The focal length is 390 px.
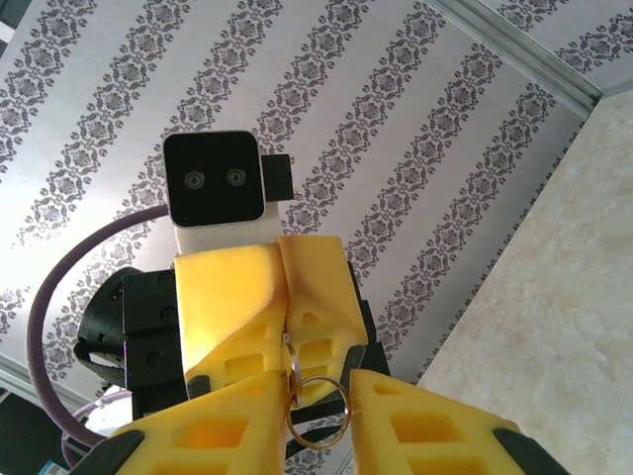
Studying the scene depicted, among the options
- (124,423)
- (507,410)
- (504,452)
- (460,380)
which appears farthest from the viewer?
(460,380)

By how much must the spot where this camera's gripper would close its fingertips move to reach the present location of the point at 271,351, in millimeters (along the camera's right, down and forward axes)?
(-12, -7, 6)

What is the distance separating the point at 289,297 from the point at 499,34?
0.814m

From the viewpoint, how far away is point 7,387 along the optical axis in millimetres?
727

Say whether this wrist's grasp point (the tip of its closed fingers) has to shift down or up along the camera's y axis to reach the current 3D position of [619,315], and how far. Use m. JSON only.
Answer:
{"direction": "down", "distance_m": 0.046}

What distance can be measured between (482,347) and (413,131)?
16.15 inches

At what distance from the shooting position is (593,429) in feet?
1.257

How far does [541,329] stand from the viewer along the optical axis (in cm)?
51.7

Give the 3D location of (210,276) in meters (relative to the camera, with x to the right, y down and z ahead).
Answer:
(-0.027, 0.009, 0.100)

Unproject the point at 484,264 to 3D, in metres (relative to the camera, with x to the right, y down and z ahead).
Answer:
(0.337, 0.046, 0.781)

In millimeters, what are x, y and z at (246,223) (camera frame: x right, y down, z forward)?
(-33, -9, 183)

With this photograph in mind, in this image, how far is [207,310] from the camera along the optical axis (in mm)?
97

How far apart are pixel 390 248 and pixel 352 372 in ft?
2.278

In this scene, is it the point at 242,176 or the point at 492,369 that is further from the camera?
the point at 492,369

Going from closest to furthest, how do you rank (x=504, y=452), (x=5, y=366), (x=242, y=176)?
(x=504, y=452)
(x=242, y=176)
(x=5, y=366)

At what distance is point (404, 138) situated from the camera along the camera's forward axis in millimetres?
747

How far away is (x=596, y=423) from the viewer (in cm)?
38.5

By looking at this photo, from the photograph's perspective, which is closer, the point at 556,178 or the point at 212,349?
the point at 212,349

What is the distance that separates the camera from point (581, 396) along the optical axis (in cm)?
41.4

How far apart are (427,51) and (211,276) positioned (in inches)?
30.20

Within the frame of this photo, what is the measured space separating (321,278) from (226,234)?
9.6cm

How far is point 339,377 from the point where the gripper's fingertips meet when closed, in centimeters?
2.7

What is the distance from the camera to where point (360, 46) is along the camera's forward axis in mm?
721

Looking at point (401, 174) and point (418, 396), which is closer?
point (418, 396)

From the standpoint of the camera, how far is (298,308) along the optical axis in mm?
91

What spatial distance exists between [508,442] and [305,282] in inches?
1.95

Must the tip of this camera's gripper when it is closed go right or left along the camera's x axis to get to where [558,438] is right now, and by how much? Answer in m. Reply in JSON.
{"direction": "right", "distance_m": 0.258}
